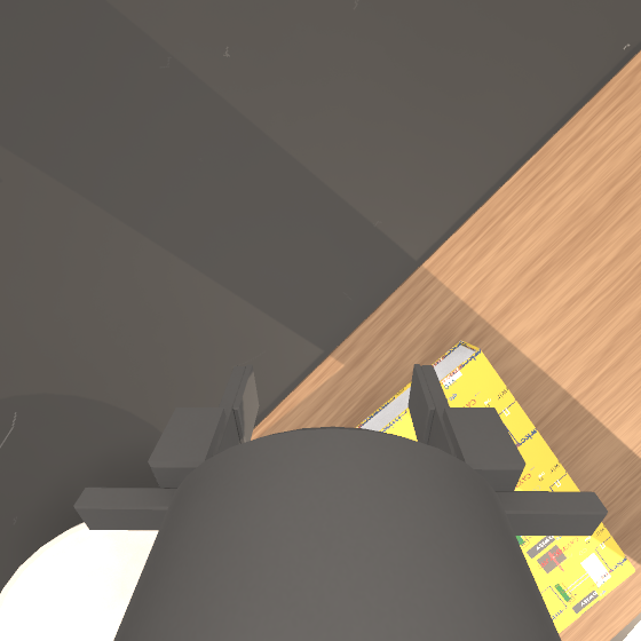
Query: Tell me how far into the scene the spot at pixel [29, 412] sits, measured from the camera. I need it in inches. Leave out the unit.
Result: 8.0
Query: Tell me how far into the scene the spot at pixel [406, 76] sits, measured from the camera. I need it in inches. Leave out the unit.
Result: 7.8
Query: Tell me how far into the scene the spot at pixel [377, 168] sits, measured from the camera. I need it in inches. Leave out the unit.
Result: 8.1
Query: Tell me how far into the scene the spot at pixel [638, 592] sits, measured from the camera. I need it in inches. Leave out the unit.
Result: 12.0
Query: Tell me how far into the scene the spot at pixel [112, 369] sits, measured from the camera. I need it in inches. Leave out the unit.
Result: 8.1
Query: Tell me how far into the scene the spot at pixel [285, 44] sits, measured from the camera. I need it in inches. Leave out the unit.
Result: 7.4
